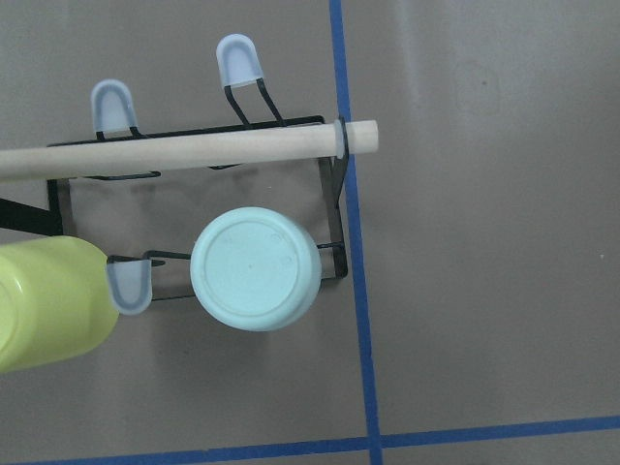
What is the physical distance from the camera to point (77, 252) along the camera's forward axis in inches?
10.27

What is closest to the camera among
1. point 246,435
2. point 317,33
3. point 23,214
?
point 23,214

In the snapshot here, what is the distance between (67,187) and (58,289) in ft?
0.58

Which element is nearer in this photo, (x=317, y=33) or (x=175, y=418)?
(x=175, y=418)

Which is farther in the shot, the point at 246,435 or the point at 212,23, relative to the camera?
the point at 212,23

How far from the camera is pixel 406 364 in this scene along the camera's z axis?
1.182 ft

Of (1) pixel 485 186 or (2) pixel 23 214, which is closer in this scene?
(2) pixel 23 214

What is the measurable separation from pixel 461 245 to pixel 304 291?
20.0cm

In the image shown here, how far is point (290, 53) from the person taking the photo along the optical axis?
381mm

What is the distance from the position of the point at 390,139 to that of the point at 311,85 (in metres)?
0.08

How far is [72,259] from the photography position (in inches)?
9.87

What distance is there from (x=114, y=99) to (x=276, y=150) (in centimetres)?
8.8

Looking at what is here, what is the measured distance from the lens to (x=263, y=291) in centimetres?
21.0

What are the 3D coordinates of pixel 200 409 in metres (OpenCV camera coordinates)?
(-0.088, 0.140, 0.359)

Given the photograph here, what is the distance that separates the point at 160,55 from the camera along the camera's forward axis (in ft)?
1.25

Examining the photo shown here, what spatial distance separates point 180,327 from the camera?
0.36 m

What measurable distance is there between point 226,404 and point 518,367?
0.773 feet

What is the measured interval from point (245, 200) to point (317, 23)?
16.3 centimetres

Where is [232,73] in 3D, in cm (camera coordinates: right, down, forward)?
(-3.8, -7.8, 21.7)

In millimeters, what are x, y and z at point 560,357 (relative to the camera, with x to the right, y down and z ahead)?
(201, 99, 360)

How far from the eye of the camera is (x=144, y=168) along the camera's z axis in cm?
19.6

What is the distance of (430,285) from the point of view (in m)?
0.36

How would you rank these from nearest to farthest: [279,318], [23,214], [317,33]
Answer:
[279,318] < [23,214] < [317,33]
